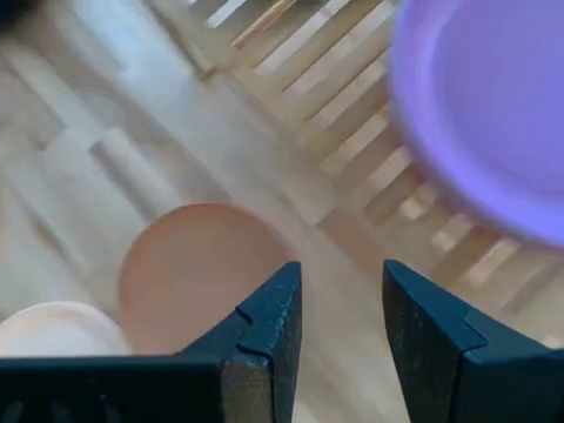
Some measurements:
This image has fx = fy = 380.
> How far forward must the end effector still travel before its fingertips draw even with the purple plate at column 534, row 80? In m, please. Reply in plain English.
0.127 m in the pointing direction.
> Horizontal and vertical move so the jaws point at the purple plate? In m, please. Reply in plain English.
0.115 m to the right and 0.051 m up to line up with the purple plate.
